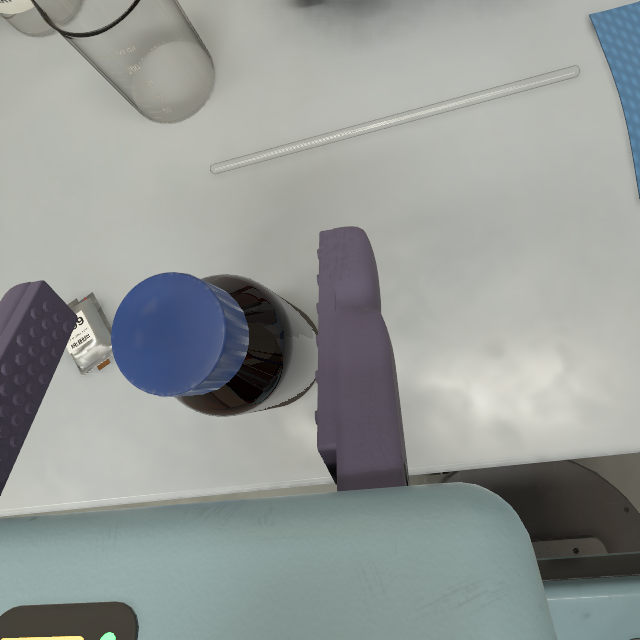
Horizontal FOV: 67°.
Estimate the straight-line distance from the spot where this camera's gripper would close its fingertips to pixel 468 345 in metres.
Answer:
0.203

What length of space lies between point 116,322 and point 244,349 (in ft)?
0.165

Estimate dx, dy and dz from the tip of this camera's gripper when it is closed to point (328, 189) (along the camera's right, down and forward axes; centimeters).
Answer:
(0.5, -7.3, 20.8)

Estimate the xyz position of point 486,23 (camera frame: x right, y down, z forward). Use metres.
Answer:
(0.111, -0.198, 0.320)

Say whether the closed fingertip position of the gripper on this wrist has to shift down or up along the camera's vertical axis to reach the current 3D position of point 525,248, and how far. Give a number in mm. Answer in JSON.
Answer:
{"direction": "up", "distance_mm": 29}

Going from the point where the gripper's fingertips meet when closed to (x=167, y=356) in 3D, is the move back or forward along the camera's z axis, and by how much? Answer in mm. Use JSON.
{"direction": "forward", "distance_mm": 61}

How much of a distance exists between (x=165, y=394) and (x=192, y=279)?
0.044 m

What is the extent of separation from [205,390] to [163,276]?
0.049m

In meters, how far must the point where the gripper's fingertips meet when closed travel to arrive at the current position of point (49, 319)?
0.073

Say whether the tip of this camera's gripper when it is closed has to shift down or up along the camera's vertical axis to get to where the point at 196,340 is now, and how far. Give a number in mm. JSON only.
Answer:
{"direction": "down", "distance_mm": 23}

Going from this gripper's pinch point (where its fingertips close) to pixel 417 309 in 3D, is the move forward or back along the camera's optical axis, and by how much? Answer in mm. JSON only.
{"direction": "forward", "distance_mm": 187}

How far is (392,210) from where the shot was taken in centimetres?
31.6

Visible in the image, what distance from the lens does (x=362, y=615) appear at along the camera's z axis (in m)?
0.048

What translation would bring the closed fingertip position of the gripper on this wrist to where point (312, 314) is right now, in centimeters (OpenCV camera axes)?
(-0.6, 1.2, 19.9)

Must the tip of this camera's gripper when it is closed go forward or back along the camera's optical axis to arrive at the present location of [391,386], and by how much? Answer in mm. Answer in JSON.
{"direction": "back", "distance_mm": 38}

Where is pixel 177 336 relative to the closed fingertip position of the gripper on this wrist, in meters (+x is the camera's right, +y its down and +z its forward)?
(-0.054, 0.022, 0.061)

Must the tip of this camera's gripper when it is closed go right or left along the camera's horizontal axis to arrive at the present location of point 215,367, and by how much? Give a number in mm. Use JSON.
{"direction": "left", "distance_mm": 39}

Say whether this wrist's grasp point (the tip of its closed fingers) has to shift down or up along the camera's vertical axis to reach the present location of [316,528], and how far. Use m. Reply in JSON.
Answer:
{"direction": "down", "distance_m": 0.039}

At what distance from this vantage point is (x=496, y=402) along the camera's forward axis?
28.9cm

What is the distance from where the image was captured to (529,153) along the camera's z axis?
0.998ft
